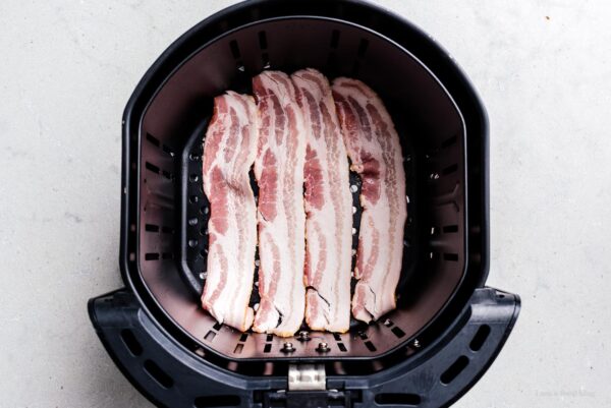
The pink bacon meat at 279,206 has a width of 1.3 inches.
The distance between the camera and the pink bacon meat at 279,206 comes out to 25.5 inches.
The span of the pink bacon meat at 279,206 along its longest direction is 8.3 inches.
